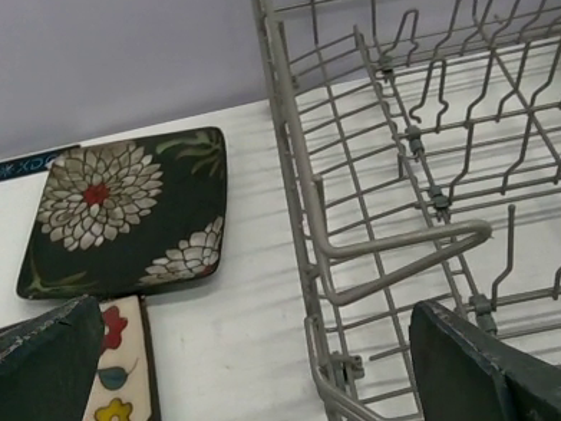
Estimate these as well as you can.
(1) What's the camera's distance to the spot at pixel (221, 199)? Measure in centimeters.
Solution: about 53.6 cm
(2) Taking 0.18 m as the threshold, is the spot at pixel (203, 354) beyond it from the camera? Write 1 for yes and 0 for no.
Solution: 1
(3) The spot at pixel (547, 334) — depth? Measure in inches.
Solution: about 16.2 in
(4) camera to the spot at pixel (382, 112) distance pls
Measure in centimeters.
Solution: about 57.7 cm
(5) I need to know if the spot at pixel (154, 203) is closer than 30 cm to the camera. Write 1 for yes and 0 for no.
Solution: 0
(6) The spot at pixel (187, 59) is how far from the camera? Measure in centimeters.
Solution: about 60.6 cm
